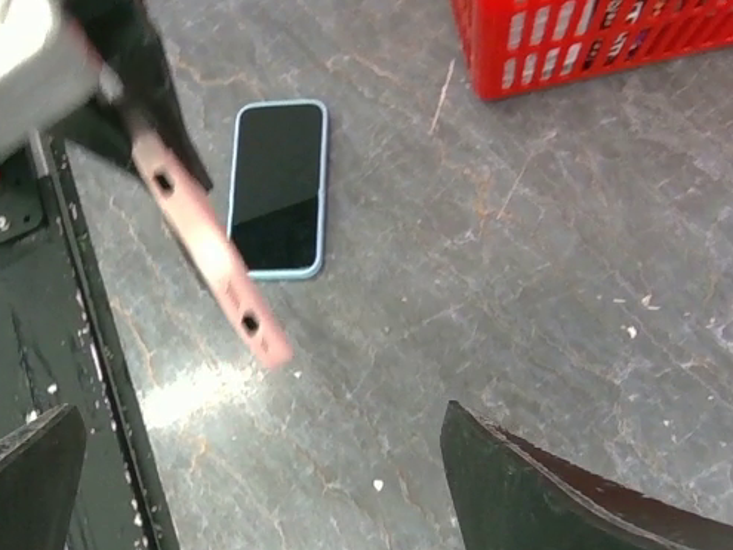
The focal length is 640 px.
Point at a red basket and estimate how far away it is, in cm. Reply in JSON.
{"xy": [547, 36], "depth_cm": 41.8}
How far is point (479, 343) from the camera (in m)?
0.457
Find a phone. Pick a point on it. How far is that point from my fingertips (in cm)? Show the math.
Where the fingertips would meet: at (262, 421), depth ≈ 14.9 cm
Phone: at (276, 224), depth ≈ 50.0 cm
Ahead = object depth - fingertip depth = 50.0 - 14.9 = 35.1 cm
Right of the fingertips ≈ 0.6 cm
Down from the fingertips ≈ -11.2 cm
Distance = sqrt(ahead^2 + right^2 + down^2) = sqrt(35.1^2 + 0.6^2 + (-11.2)^2) = 36.8 cm
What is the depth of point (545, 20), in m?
0.406
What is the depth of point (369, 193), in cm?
50.2
